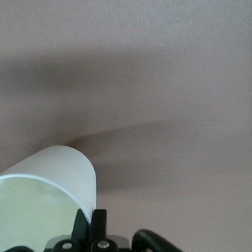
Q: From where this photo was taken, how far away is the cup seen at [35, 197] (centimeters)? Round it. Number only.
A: 21
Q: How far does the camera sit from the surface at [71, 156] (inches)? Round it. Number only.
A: 8
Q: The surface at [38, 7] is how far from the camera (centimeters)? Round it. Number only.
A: 19
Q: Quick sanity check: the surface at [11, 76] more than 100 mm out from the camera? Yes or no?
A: Yes.
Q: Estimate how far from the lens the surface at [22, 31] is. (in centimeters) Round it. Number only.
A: 20
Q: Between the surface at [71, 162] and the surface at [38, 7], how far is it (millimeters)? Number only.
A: 117
